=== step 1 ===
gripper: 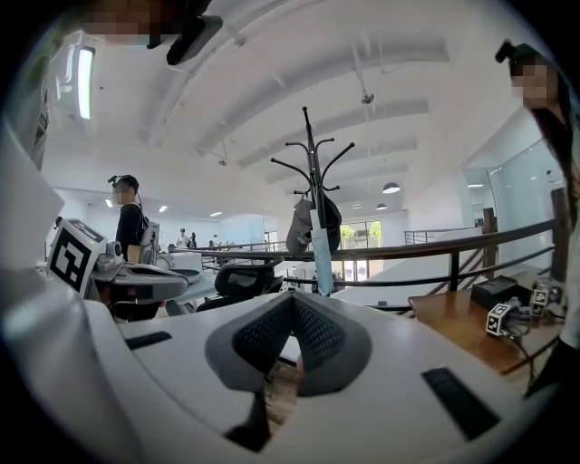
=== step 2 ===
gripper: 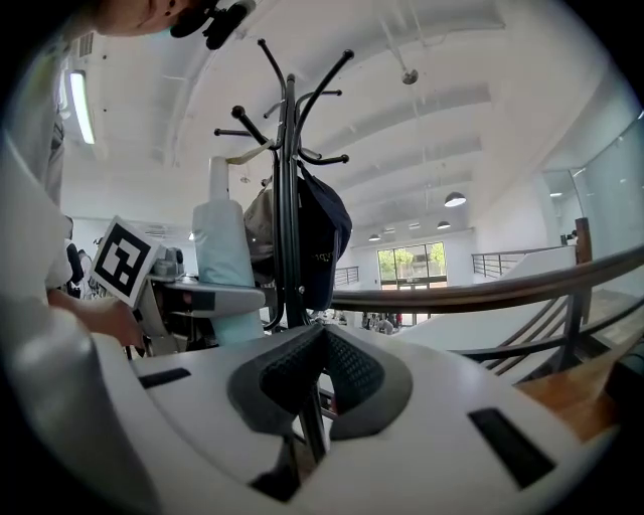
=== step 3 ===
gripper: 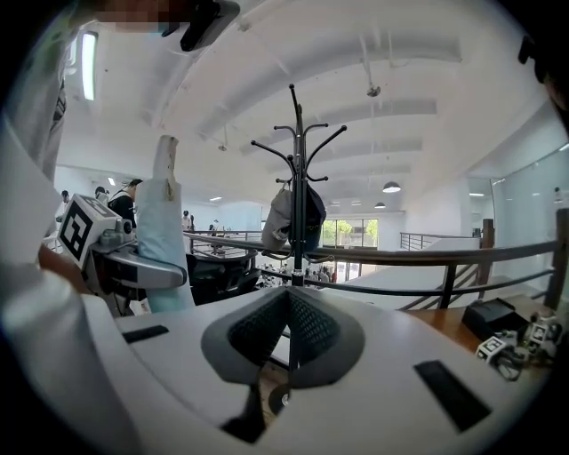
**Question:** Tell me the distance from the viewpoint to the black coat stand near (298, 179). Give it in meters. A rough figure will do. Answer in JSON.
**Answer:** {"value_m": 0.5}

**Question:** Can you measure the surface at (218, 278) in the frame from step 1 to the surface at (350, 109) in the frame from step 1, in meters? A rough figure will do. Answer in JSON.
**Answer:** {"value_m": 3.7}

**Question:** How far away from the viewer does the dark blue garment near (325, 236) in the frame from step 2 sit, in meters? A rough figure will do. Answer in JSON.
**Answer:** {"value_m": 0.3}

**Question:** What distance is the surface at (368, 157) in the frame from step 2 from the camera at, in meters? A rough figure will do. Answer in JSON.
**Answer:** {"value_m": 3.2}

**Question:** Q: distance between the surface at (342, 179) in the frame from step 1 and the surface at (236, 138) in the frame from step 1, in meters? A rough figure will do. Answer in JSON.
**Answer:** {"value_m": 3.9}

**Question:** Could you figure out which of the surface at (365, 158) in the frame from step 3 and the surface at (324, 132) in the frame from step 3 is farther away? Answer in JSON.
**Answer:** {"value": "surface at (365, 158) in the frame from step 3"}

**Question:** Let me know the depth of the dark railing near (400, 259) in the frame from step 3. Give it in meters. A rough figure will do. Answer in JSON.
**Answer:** {"value_m": 0.6}

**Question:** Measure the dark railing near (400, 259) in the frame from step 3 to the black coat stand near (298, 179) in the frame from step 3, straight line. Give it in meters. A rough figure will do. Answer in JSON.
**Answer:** {"value_m": 0.7}

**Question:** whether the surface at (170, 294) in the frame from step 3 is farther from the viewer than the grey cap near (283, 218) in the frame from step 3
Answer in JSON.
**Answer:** {"value": false}

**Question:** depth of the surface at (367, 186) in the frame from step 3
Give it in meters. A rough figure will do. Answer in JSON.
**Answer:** {"value_m": 4.7}

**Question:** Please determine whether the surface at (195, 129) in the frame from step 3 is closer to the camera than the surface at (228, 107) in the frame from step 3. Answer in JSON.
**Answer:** {"value": false}

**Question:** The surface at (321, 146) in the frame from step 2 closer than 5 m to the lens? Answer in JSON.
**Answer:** {"value": true}

